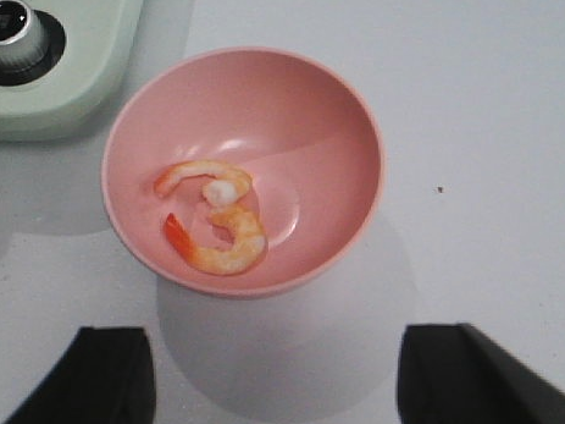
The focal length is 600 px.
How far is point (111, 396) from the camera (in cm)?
8.5
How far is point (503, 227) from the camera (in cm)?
32.8
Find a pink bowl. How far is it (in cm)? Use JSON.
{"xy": [267, 111], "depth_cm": 33.6}
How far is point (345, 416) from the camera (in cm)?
29.1
